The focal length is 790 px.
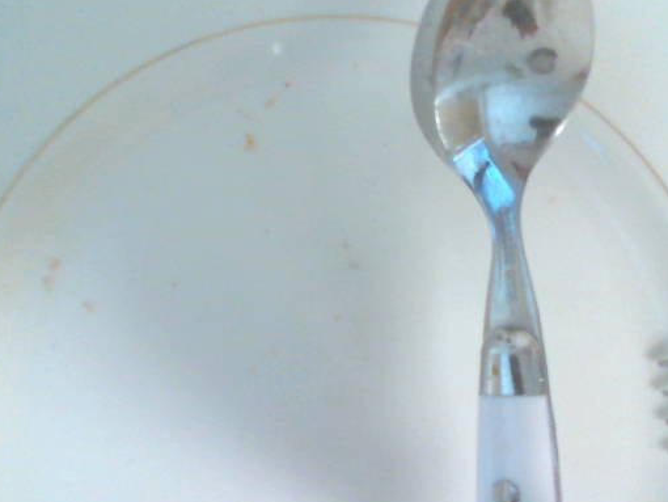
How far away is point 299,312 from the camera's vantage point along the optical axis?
18.6cm

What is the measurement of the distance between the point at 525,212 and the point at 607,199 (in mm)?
19

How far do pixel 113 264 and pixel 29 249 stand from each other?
0.061 feet

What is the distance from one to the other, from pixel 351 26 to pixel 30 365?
0.349ft

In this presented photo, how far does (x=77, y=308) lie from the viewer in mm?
186

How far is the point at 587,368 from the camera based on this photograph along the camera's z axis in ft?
0.61

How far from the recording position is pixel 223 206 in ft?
0.61

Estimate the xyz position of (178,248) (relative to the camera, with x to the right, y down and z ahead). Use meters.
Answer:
(-0.036, -0.001, 0.187)

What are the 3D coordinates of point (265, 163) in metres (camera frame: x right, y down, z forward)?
(-0.016, -0.021, 0.188)

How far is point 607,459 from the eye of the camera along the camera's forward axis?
183 mm

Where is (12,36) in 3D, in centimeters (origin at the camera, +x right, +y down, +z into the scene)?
(-7.1, -4.7, 17.7)

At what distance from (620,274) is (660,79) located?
45mm

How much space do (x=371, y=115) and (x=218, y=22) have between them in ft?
0.13

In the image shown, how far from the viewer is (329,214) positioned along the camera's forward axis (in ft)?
0.61

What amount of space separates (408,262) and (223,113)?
56 mm

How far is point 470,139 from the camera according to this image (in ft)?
0.50

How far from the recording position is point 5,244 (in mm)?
182

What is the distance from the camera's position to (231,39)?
183mm
